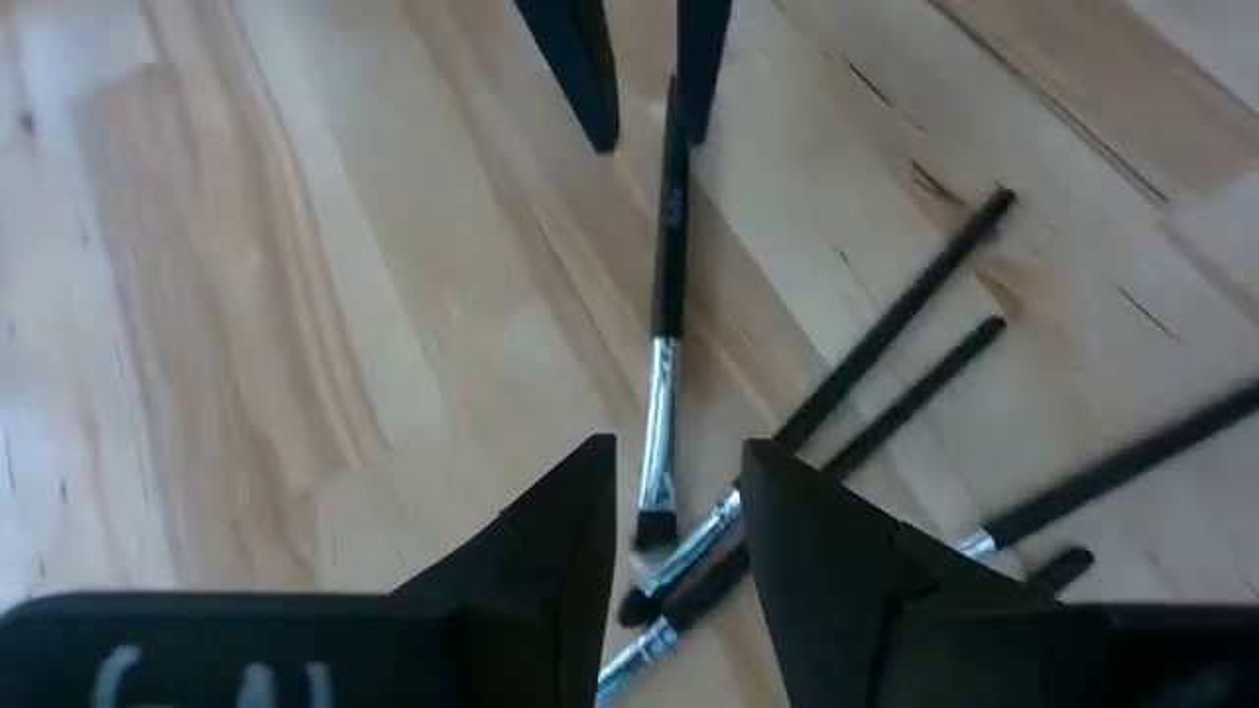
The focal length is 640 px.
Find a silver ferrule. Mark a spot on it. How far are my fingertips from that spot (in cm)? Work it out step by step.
Where the fingertips would meet: at (692, 471), depth ≈ 11.0 cm
Silver ferrule: at (658, 498), depth ≈ 14.6 cm
Ahead = object depth - fingertip depth = 14.6 - 11.0 = 3.6 cm
Right of the fingertips ≈ -0.5 cm
Down from the fingertips ≈ 1.3 cm
Straight-line distance = √(ahead² + right² + down²) = √(3.6² + (-0.5)² + 1.3²) = 3.9 cm
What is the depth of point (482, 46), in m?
0.204
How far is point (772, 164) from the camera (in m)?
0.176
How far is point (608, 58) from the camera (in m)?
0.138
